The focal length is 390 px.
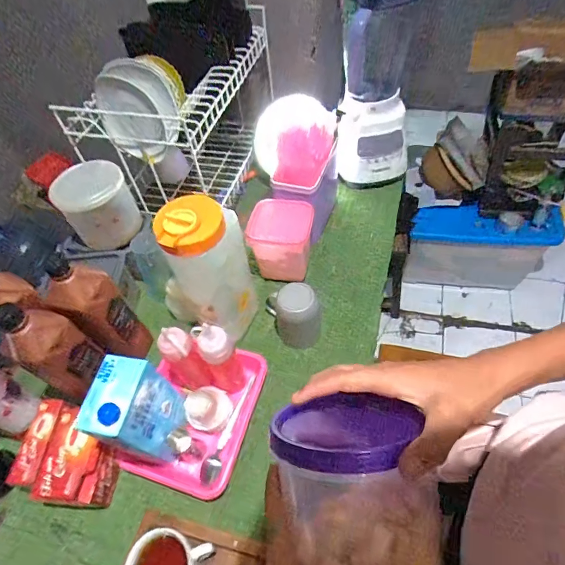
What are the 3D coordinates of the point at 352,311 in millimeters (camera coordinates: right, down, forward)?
(133, 56, 750)

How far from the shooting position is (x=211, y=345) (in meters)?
0.546

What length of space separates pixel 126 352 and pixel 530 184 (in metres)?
1.579

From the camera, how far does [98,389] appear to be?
468mm

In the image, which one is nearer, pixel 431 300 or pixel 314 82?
pixel 314 82

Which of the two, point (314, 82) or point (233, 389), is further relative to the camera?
point (314, 82)

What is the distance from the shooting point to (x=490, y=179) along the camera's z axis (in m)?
1.653

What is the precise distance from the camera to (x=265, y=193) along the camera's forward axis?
958mm

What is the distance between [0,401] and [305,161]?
1.985 ft

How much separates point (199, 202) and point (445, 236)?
4.414ft

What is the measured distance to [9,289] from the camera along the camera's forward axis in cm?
56.3

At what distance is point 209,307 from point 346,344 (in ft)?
0.822

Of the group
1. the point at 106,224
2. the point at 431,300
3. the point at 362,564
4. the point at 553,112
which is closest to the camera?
the point at 362,564

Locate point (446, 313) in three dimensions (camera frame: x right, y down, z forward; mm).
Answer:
(808, 154, 1922)

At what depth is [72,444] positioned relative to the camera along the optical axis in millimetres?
556

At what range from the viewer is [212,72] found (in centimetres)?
76.4

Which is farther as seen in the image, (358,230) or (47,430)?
(358,230)

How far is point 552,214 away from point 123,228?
1634mm

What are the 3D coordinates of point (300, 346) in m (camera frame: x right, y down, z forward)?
(0.033, 0.116, 0.715)

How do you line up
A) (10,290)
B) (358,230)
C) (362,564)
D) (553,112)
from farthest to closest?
1. (553,112)
2. (358,230)
3. (10,290)
4. (362,564)

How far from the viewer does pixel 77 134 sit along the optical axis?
0.707m

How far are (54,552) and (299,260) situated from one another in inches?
22.90

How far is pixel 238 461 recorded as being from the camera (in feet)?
1.984
